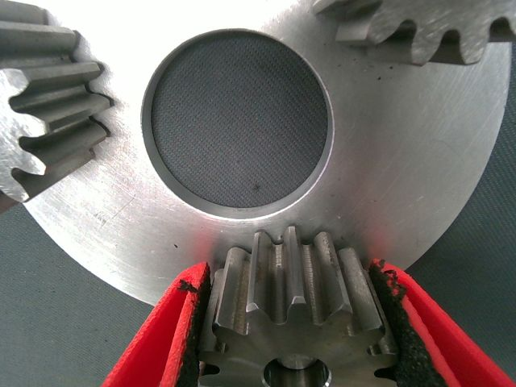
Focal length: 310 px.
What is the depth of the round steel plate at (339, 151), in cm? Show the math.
Physical size ≈ 10.8 cm
Opposite edges: (96, 151), (489, 151)
Size in pixels = 489 - 96 = 393 px
Distance from the camera = focal length * physical size / size in pixels = 310 * 10.8 / 393 = 8.5 cm
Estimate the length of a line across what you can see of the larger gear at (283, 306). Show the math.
Physical size ≈ 4.5 cm
Opposite edges: (208, 306), (380, 306)
Size in pixels = 380 - 208 = 172 px
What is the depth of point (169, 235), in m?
0.097
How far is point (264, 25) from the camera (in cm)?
7.2
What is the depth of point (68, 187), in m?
0.090
